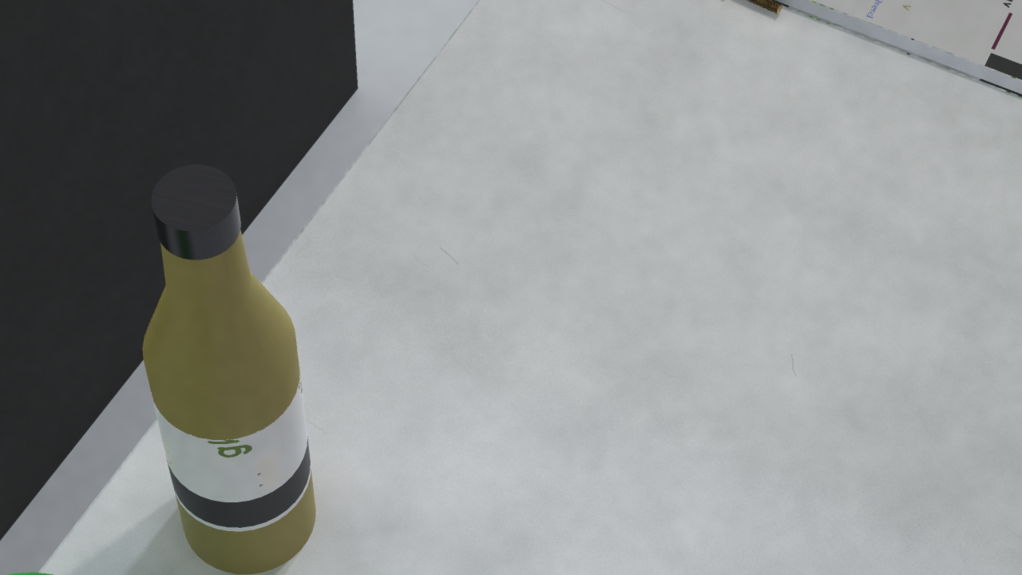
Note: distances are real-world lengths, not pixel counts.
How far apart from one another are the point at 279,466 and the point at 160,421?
0.173ft

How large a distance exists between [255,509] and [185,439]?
5.8 cm

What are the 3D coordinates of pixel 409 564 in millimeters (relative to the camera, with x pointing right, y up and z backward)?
(-45, -123, -847)

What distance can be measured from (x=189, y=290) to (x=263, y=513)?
14.6 centimetres

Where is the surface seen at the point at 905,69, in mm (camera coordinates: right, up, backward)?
(213, 118, -1029)

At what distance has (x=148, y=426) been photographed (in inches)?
65.24

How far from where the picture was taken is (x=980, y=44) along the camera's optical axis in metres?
1.024

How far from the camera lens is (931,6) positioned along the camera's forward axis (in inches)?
40.91

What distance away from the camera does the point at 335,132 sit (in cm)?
185.7

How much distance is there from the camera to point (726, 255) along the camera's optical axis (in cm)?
95.2

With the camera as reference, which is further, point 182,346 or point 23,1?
point 23,1

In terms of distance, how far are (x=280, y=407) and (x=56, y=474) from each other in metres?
0.931

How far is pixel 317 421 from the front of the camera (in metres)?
0.889

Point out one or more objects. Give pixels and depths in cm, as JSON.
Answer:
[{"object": "bottle", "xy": [226, 384], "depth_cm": 72.4}]

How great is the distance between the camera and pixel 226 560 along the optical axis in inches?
32.79

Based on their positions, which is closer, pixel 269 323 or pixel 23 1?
pixel 269 323

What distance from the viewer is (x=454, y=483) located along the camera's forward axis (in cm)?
87.2
